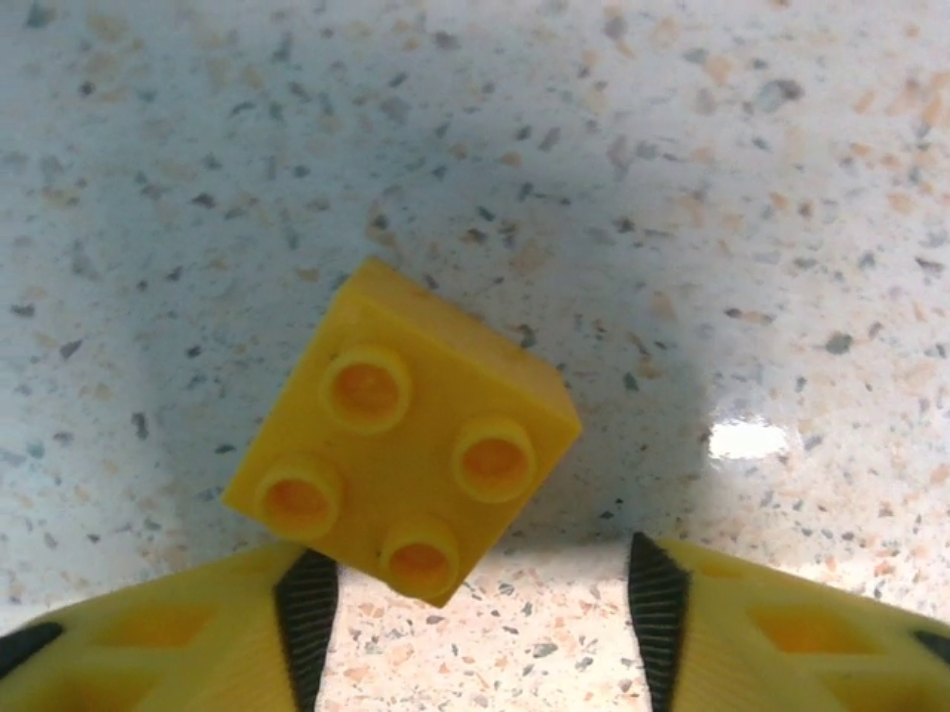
1. Which gripper-frame move puts the fingers right at the yellow lego at (413, 430)?
a: left by 0.3 inches, down by 1.4 inches, back by 0.5 inches
b: left by 0.3 inches, up by 1.4 inches, back by 0.5 inches
b
